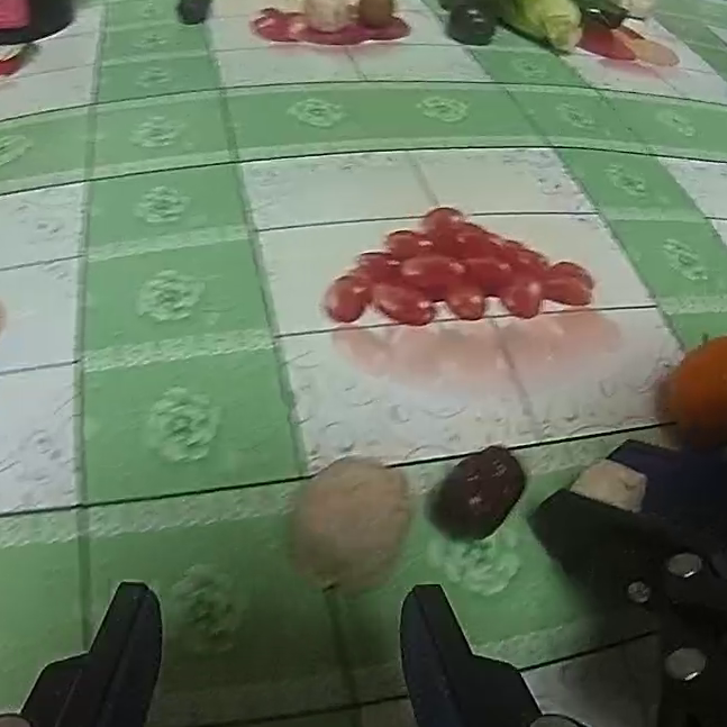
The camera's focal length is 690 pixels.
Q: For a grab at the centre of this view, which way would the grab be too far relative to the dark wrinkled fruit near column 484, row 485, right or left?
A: left
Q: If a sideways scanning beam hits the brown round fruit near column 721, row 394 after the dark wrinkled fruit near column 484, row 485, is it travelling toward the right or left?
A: right
